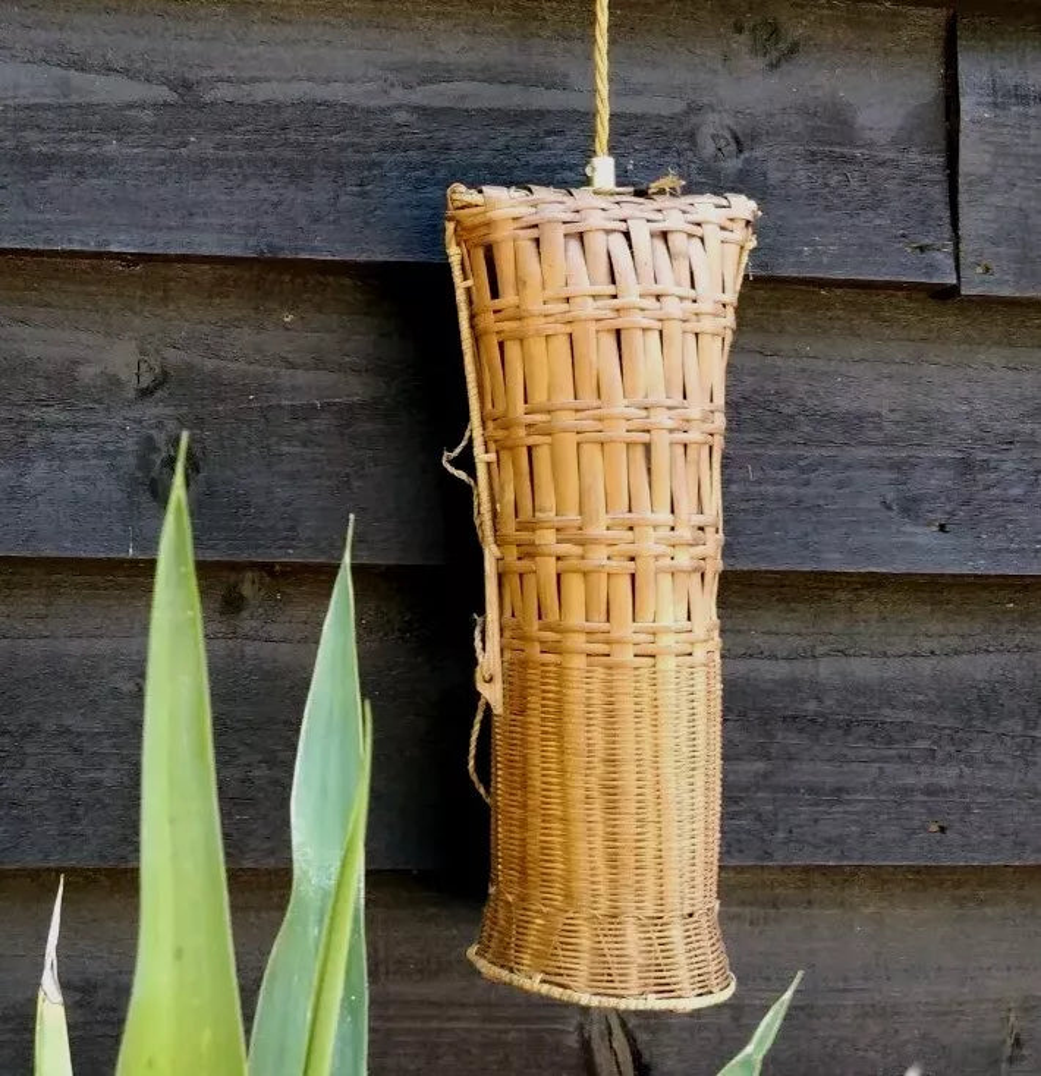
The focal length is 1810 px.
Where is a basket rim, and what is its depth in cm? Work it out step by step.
Location: (585, 192)
Edge pixels: (447, 192), (758, 207)
Size in pixels = sqrt((758 - 447)**2 + (207 - 192)**2) = 311 px
Actual size ~ 17.2 cm
Distance = focal length * actual size / size in pixels = 1810 * 17.2 / 311 = 100.1 cm
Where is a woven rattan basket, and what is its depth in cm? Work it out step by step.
Location: (600, 579)
Edge pixels: (594, 192), (612, 1001)
Size in pixels = sqrt((612 - 594)**2 + (1001 - 192)**2) = 809 px
Actual size ~ 43.7 cm
Distance = focal length * actual size / size in pixels = 1810 * 43.7 / 809 = 97.8 cm
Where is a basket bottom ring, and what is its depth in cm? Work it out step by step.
Location: (598, 999)
Edge pixels: (466, 957), (727, 999)
Size in pixels = sqrt((727 - 466)**2 + (999 - 957)**2) = 264 px
Actual size ~ 14.2 cm
Distance = focal length * actual size / size in pixels = 1810 * 14.2 / 264 = 97.4 cm
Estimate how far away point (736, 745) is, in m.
1.134
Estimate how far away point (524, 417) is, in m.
0.983
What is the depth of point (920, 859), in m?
1.140
